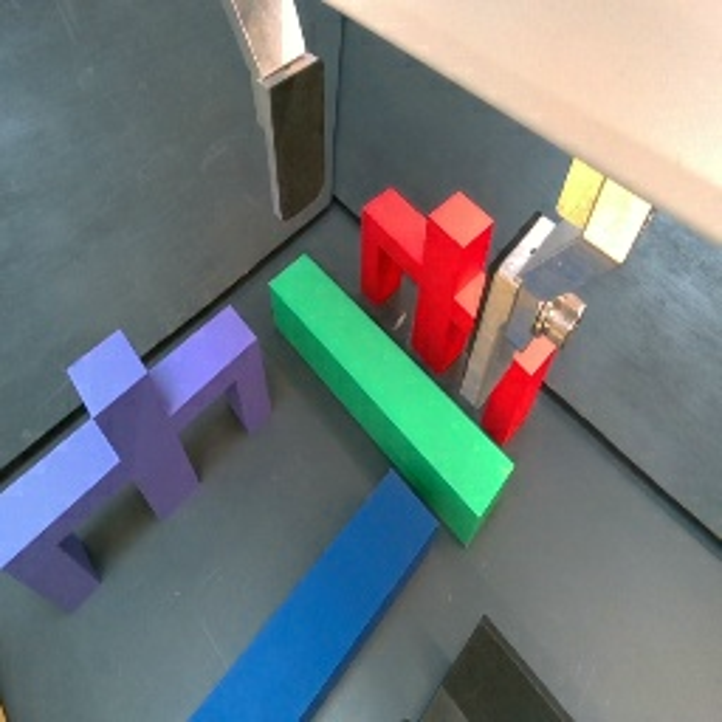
Operator: Is the spot at (557, 379) nearer the camera than the spot at (156, 681), or is it the reverse?
Robot: The spot at (156, 681).
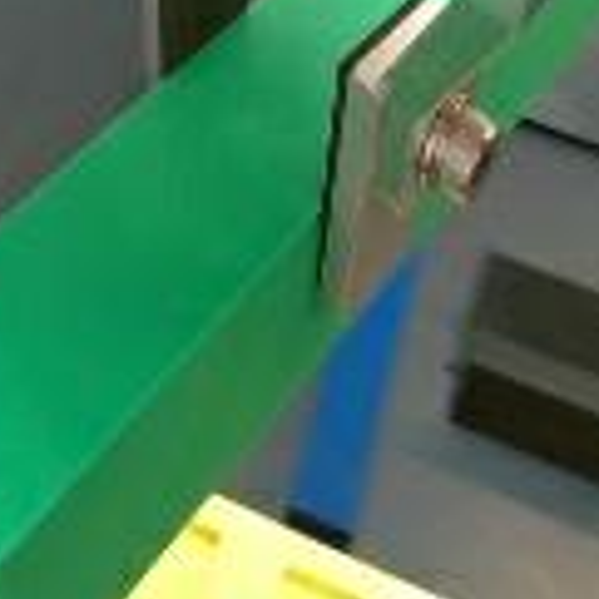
Operator: Is the spot at (146, 502) nearer the camera than the spot at (507, 230), or is it the reverse?
Robot: The spot at (146, 502).
